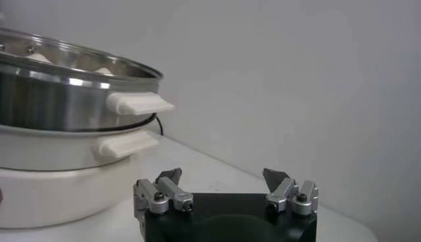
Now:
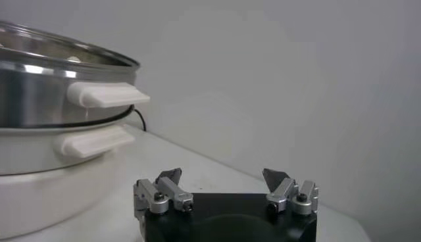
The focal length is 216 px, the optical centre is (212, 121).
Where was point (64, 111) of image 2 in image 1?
[101, 117]
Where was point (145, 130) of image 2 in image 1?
[162, 134]
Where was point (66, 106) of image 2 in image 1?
[103, 113]
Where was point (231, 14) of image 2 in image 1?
[246, 26]
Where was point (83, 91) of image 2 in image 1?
[119, 100]
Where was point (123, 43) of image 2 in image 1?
[145, 53]
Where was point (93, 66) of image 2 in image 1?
[127, 79]
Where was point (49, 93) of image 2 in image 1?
[90, 102]
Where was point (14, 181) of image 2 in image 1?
[60, 176]
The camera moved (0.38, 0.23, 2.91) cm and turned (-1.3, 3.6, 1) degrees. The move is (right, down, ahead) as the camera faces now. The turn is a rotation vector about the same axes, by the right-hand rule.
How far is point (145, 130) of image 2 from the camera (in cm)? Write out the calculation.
In image 1: (162, 134)
Lens distortion: small
With the camera's turn undone = (162, 134) rotated by (1.3, -3.6, -1) degrees = (148, 130)
Disparity in x = 148 - 145 = 3 px, too small to triangulate
Depth ≈ 66.3 cm
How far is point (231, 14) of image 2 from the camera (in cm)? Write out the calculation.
In image 1: (246, 26)
Lens distortion: small
With the camera's turn undone = (246, 26) rotated by (1.3, -3.6, -1) degrees = (231, 20)
Disparity in y = 20 - 14 = 6 px, too small to triangulate
Depth ≈ 53.0 cm
